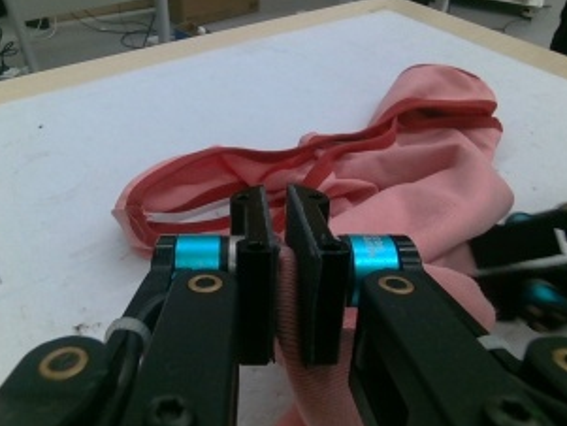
Would you say point [485, 55] sits under 1000 millimetres away from the camera? Yes or no?
Yes
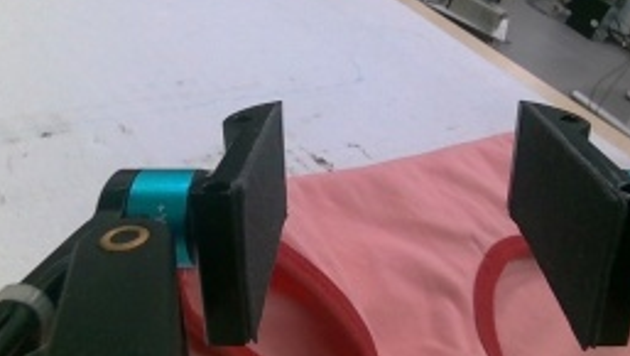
Would you say point [560, 263] sits under 60 millimetres away from the camera? Yes or no?
No
